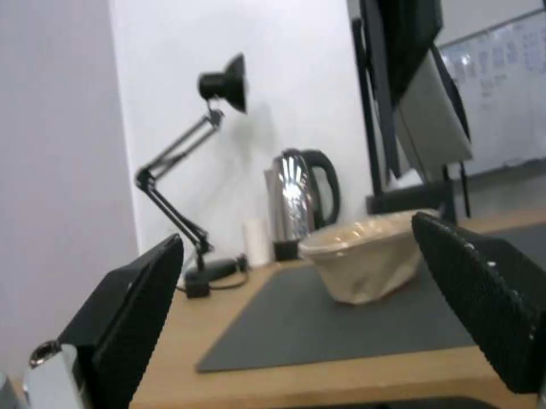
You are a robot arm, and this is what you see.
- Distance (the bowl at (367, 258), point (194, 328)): 248mm.
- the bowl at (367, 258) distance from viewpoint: 310mm.
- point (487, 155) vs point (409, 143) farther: Point (487, 155).
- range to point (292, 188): 751mm.
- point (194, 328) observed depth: 390mm.
